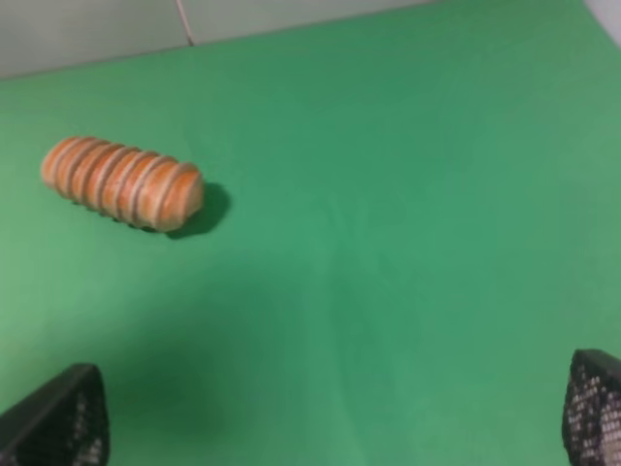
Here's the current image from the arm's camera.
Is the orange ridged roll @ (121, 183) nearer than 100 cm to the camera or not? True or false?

True.

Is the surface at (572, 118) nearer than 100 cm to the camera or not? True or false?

True.

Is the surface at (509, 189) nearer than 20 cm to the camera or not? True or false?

False.

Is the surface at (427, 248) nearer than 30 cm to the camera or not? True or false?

False.

